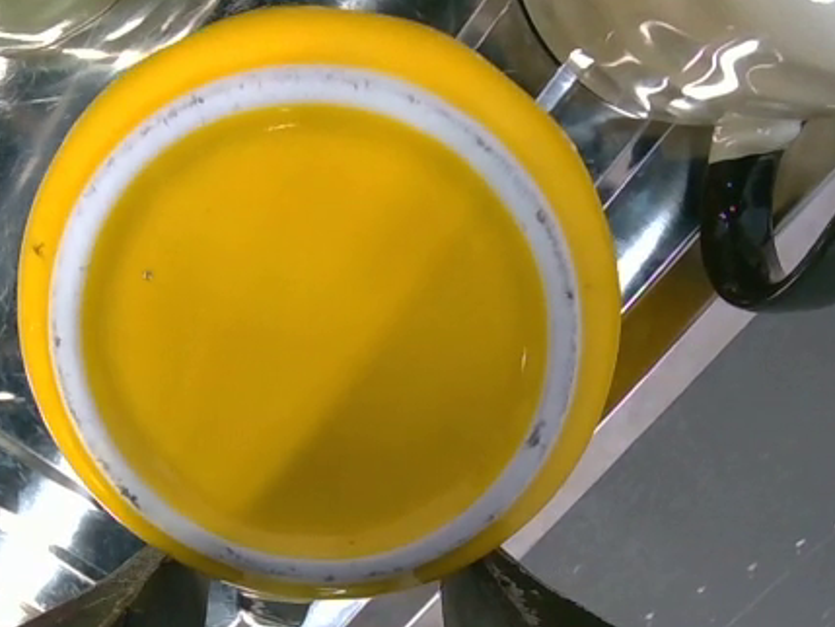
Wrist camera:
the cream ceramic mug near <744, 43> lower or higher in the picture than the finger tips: higher
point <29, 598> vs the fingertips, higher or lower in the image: lower
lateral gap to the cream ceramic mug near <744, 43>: 0.05 metres to the right
